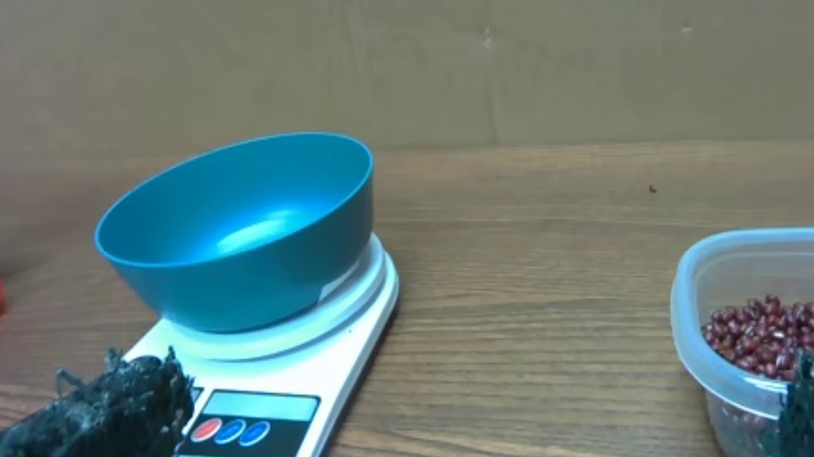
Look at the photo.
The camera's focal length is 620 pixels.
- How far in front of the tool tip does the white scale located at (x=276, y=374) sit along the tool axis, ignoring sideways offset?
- 190 mm
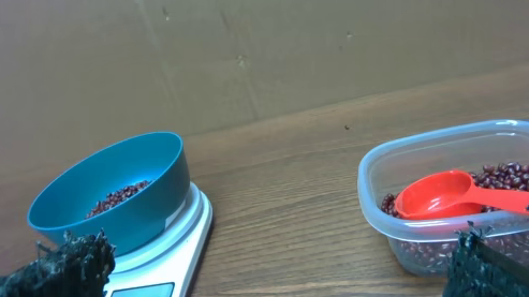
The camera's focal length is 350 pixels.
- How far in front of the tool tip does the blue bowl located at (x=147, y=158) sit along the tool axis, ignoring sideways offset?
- 320 mm
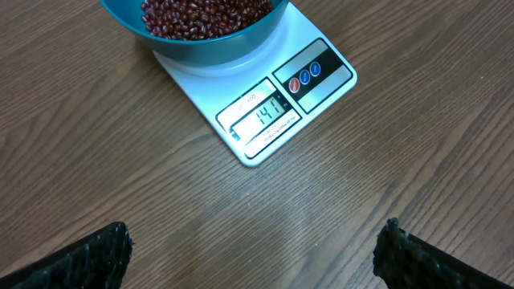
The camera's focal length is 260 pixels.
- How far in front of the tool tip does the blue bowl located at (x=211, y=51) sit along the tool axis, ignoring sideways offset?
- 139 mm
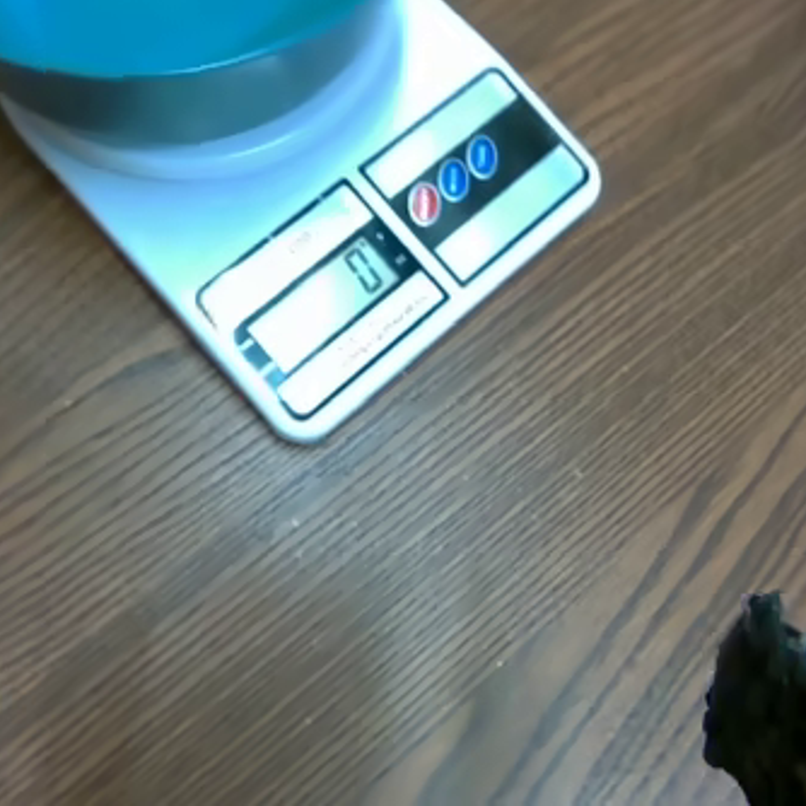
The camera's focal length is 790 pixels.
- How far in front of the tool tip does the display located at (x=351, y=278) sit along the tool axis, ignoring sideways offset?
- 181 mm
